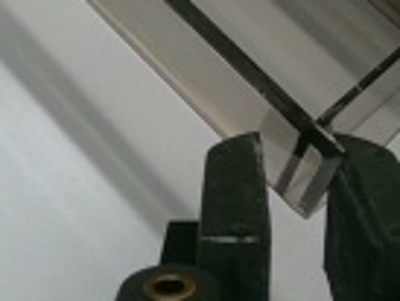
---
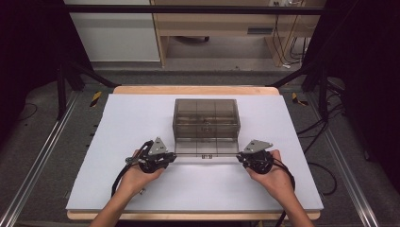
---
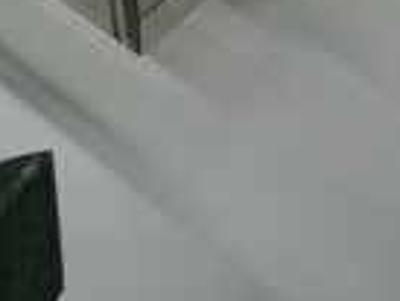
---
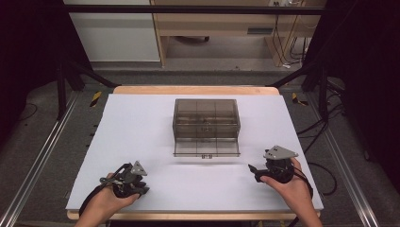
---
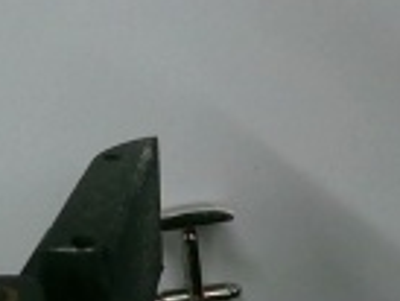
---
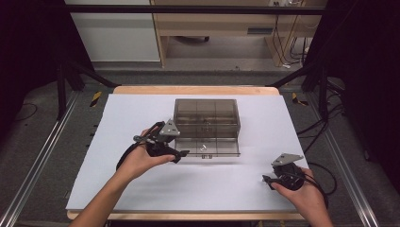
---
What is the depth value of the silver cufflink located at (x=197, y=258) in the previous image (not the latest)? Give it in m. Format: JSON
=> {"answer_m": 0.124}
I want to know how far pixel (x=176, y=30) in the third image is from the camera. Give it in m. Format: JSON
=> {"answer_m": 0.192}
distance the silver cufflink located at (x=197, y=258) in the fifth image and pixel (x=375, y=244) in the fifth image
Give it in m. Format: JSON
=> {"answer_m": 0.038}
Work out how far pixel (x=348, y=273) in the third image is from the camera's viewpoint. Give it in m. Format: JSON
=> {"answer_m": 0.157}
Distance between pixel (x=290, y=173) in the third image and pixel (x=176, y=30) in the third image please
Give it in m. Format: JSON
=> {"answer_m": 0.057}
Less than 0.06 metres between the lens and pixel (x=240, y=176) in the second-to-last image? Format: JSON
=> {"answer": false}
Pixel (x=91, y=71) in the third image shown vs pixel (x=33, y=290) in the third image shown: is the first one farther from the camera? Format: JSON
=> {"answer": true}
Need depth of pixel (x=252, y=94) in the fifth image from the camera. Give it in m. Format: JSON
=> {"answer_m": 0.139}
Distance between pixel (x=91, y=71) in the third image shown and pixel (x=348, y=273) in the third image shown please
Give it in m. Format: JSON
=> {"answer_m": 0.089}
